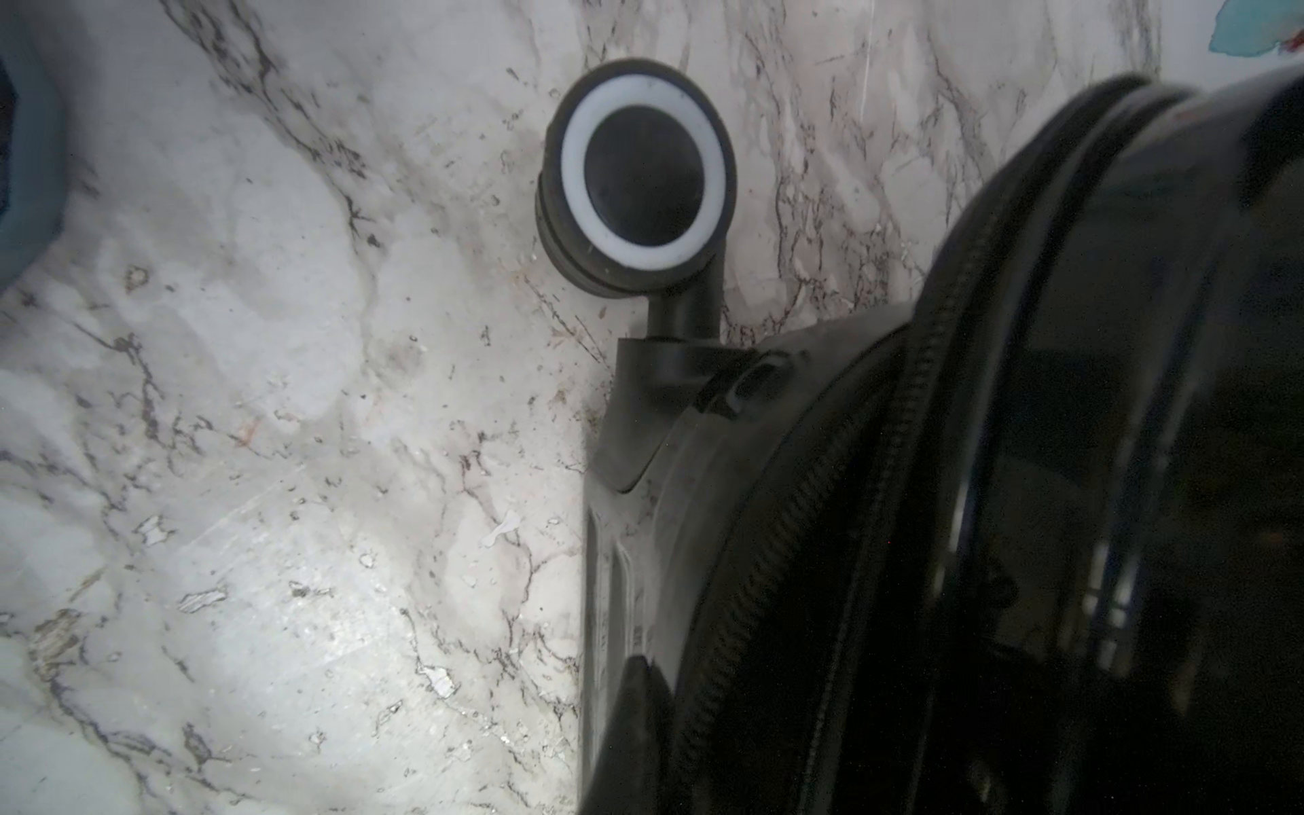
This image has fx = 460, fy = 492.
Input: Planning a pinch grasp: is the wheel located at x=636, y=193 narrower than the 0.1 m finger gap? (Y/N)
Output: Y.
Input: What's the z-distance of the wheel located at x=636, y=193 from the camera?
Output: Its depth is about 12.2 cm.
